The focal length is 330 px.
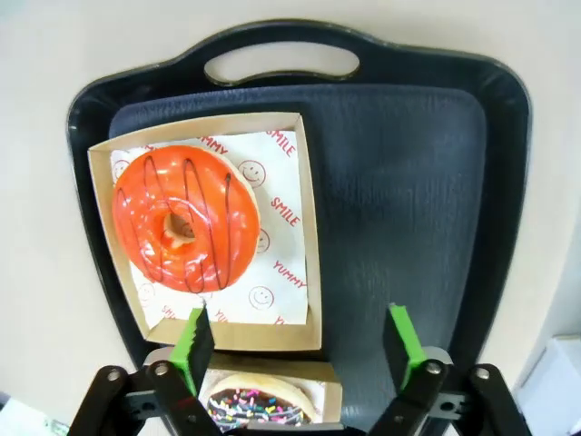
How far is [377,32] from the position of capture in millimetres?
163

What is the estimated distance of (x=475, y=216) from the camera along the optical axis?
0.194m

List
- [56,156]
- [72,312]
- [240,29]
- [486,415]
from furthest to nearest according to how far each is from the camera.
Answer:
[72,312]
[56,156]
[240,29]
[486,415]

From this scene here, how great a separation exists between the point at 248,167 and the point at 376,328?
150 millimetres

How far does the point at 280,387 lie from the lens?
0.228m

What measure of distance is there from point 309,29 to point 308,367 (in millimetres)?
227

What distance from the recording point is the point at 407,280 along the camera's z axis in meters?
0.216

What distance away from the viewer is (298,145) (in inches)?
6.68

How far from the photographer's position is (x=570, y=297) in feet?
3.708

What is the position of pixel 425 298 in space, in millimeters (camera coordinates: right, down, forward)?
(96, 52, 220)

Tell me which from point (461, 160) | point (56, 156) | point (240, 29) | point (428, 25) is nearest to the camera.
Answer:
point (240, 29)

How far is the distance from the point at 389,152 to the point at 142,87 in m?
0.153

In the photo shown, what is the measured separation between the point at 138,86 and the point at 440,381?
207 mm

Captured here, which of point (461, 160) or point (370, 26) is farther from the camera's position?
point (461, 160)

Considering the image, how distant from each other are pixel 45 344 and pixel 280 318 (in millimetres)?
328

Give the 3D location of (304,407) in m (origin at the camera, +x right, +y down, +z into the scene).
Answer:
(0.010, 0.141, 0.231)

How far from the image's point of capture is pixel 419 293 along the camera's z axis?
0.219 m

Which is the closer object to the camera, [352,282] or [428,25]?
[428,25]

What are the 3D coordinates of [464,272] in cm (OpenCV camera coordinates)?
(12.3, 3.3, 21.0)

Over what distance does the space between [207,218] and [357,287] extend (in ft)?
0.374

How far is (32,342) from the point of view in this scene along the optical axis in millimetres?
321

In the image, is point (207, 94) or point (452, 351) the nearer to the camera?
point (207, 94)

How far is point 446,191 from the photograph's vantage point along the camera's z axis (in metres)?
0.190
